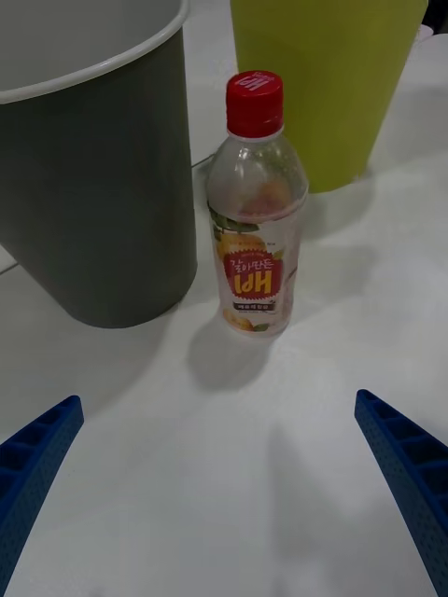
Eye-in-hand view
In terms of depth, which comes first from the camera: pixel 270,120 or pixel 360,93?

pixel 270,120

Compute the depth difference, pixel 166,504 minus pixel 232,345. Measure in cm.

-7.1

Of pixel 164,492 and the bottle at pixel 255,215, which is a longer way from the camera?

pixel 164,492

